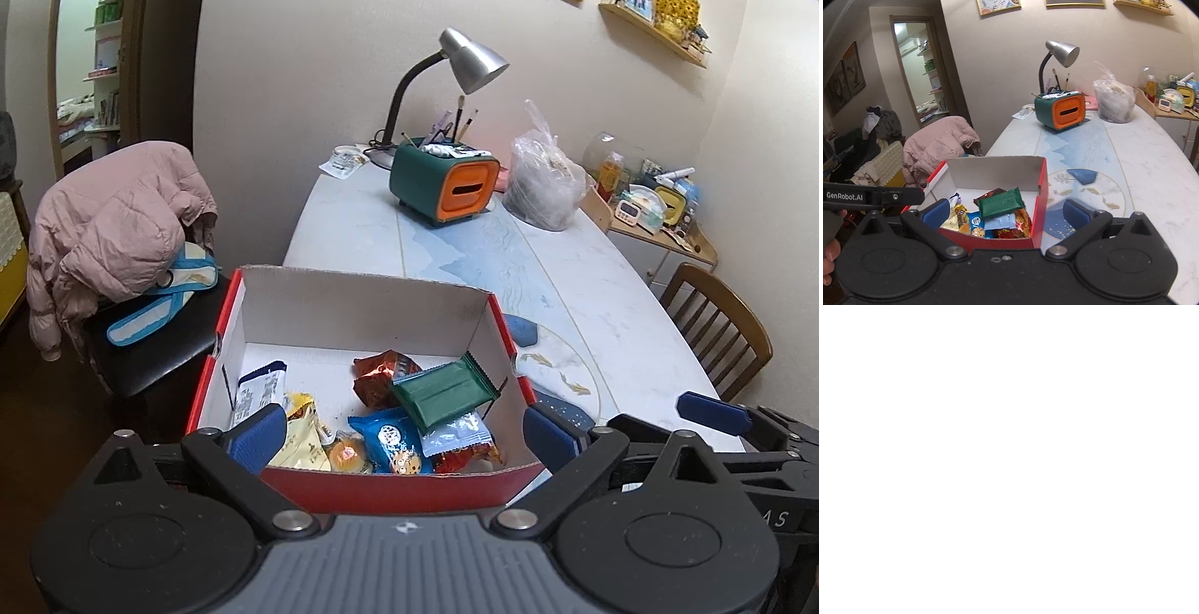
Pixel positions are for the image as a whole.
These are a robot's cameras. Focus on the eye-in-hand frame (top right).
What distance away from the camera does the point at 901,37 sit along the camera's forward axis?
2.406 meters

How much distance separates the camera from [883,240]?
0.171 feet

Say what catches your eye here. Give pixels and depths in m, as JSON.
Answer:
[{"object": "green packet", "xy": [1001, 202], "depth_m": 0.314}]

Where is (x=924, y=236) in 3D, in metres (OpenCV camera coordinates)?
(-0.035, 0.032, 0.063)

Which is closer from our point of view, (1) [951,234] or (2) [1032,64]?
(1) [951,234]

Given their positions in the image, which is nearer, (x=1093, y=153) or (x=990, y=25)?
(x=1093, y=153)

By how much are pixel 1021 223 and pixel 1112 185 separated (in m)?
0.273

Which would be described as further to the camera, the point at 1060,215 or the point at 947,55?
the point at 947,55

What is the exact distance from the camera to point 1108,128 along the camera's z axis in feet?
2.137

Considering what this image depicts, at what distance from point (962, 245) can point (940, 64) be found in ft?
9.260

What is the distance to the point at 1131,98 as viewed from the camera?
1.984 feet

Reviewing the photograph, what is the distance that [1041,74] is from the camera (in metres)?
0.891

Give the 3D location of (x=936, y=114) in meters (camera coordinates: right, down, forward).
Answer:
(-1.368, -0.878, 3.108)

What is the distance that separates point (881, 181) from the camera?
1.373 m

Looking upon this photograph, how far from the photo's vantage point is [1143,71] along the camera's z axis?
716 mm

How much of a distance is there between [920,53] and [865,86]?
4.448ft

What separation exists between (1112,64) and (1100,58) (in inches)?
3.21

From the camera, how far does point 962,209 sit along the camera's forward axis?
39.5 cm
